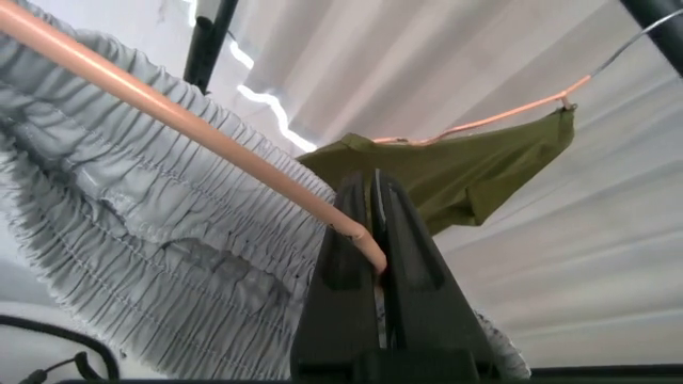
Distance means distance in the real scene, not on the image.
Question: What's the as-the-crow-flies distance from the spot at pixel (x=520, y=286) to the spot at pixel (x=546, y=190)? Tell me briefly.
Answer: Somewhere around 42.1 centimeters.

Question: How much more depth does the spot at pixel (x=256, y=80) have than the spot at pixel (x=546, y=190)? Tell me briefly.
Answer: Around 40.1 centimeters, I think.

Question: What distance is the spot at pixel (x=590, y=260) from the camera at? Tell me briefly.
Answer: About 102.4 centimeters.

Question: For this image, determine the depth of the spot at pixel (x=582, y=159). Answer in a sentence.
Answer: The camera is 89.9 centimeters from the spot at pixel (x=582, y=159).

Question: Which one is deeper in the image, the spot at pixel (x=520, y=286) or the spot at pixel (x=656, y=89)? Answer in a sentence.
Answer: I think the spot at pixel (x=520, y=286).

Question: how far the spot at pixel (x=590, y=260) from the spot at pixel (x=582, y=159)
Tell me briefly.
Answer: Straight line: 34.0 centimeters.

